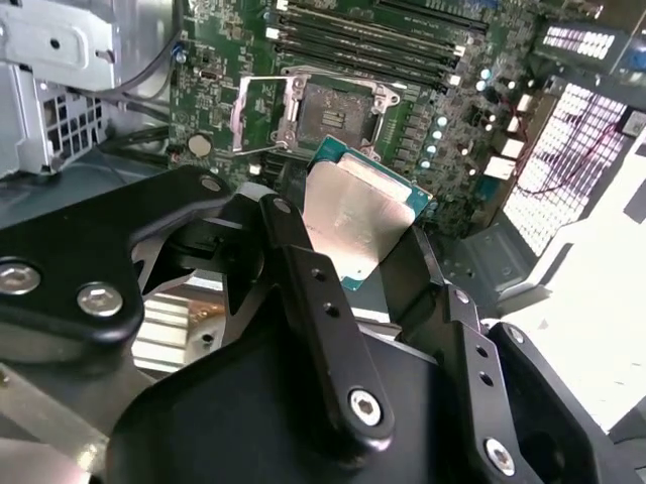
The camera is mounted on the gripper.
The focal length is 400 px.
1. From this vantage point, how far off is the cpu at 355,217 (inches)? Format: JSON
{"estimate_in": 5.7}
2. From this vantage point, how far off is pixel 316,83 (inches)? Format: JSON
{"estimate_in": 13.2}
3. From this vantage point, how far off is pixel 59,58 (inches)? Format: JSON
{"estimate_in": 10.1}
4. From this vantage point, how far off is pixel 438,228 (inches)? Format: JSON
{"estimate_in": 16.1}
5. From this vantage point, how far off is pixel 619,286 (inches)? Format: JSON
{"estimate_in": 18.5}
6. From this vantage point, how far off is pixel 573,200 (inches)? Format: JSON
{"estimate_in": 10.0}
